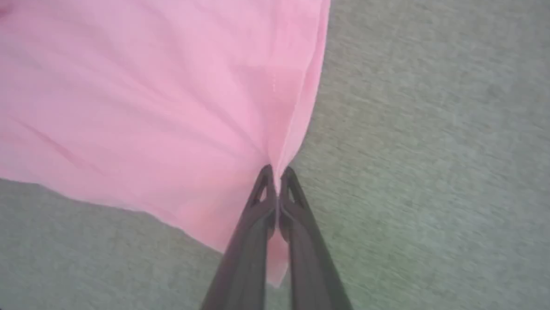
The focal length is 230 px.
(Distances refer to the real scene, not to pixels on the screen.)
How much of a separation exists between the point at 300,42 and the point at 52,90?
11.9cm

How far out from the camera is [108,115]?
102mm

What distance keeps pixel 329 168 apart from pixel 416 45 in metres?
0.064

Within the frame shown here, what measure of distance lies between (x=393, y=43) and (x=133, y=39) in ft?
0.376

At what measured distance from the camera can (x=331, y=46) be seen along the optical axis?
0.323 ft

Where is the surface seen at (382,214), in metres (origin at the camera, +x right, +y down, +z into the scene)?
(0.046, 0.025, 0.099)

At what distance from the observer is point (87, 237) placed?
0.371ft

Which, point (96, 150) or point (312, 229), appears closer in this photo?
point (312, 229)

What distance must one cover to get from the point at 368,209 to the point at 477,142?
0.053 metres

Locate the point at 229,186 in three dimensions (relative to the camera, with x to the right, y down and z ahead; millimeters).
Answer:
(-20, 14, 100)

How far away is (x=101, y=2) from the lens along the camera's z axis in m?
0.099

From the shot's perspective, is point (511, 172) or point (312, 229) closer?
point (312, 229)

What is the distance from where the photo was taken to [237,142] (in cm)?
9.8

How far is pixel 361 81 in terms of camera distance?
98 mm

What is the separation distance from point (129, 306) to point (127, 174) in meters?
0.071

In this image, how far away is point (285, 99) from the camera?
95mm

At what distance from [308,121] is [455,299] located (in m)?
0.099

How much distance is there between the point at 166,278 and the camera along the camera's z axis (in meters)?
0.111

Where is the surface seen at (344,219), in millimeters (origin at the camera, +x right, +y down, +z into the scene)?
(30, 28, 100)

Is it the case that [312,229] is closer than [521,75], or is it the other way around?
[312,229]

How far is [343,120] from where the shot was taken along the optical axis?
0.099 metres
